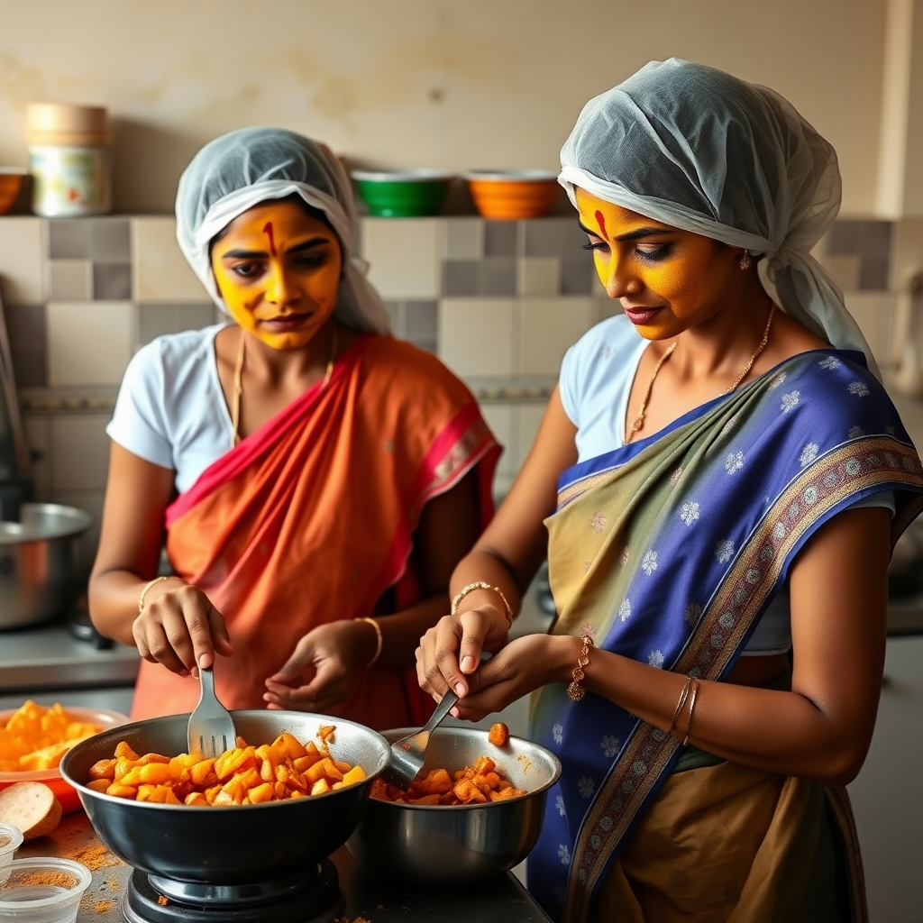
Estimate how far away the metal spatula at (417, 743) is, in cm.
133.1
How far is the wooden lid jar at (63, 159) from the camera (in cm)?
265.6
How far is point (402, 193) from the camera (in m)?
2.805
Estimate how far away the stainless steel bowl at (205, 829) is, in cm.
113.4
